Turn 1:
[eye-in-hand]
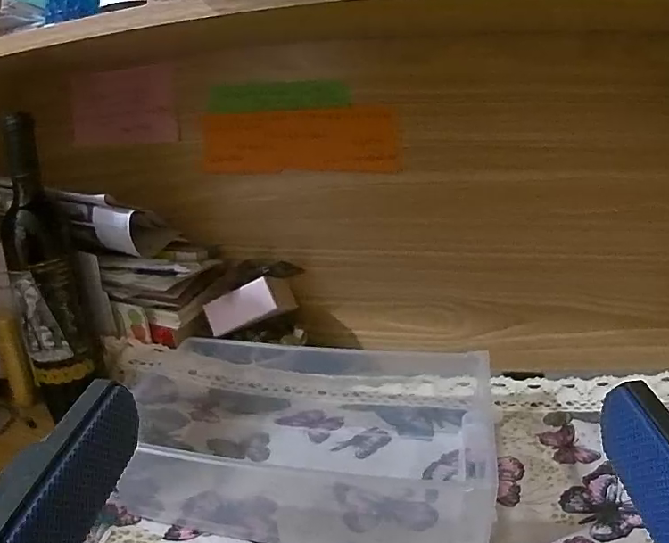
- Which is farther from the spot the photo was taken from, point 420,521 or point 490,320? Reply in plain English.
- That's point 490,320.
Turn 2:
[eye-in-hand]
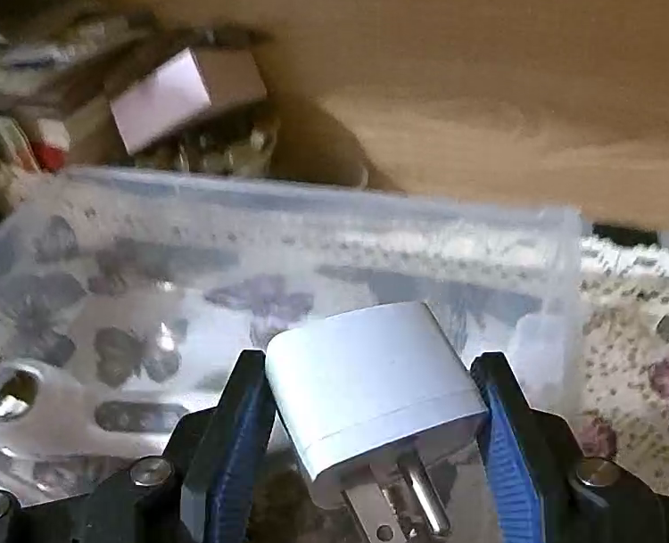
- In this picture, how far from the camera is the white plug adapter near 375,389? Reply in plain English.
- Depth: 9.6 centimetres.
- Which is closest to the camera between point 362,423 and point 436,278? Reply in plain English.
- Point 362,423 is in front.
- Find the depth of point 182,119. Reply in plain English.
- Approximately 29.7 centimetres.
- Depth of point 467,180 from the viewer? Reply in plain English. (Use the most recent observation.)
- Roughly 34.5 centimetres.
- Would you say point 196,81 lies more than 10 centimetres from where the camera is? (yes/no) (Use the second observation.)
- Yes
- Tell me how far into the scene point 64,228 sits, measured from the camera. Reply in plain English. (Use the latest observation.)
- 31.0 centimetres, roughly.
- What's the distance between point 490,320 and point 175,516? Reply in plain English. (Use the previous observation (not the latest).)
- That's roughly 35.2 centimetres.
